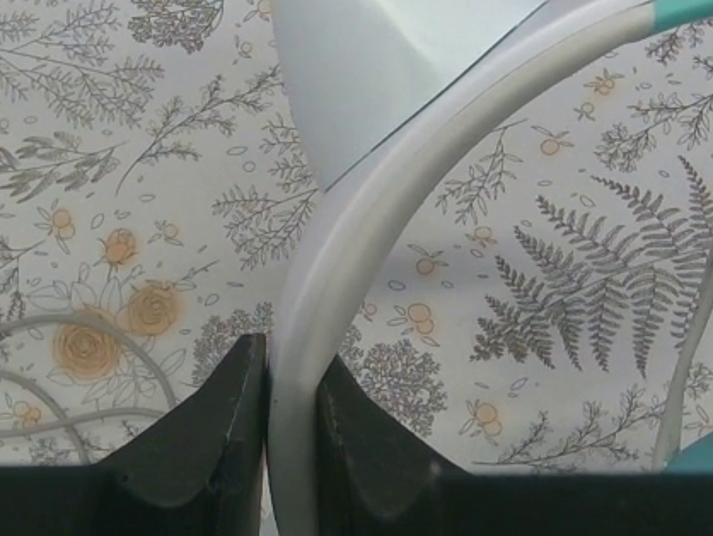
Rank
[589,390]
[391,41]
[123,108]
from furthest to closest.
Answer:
[123,108]
[589,390]
[391,41]

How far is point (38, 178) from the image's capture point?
0.363 meters

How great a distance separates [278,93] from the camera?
362mm

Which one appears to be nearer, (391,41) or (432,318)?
(391,41)

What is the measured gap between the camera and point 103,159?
362 mm

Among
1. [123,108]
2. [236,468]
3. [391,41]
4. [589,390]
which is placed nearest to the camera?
[236,468]

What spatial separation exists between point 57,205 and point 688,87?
0.340 m

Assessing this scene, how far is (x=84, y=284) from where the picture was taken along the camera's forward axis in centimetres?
35.6

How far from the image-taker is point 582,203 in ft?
1.149

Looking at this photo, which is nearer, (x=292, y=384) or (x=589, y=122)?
(x=292, y=384)

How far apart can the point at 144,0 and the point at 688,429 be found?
1.196ft

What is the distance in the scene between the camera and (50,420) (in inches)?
13.71

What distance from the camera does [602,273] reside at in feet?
1.137

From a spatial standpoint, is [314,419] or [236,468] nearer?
[236,468]

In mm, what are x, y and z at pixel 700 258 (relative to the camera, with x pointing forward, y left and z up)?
(346, -169, 5)

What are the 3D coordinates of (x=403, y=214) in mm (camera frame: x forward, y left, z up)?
(109, -7, 9)

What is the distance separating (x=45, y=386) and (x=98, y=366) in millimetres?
32

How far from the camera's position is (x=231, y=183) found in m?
0.358

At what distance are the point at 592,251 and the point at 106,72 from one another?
28.0 centimetres

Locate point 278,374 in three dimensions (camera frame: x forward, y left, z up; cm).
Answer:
(11.5, 1.4, -1.8)

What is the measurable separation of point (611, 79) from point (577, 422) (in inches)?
6.89

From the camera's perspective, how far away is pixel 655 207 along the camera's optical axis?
1.144 ft

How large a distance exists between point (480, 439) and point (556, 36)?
0.268m
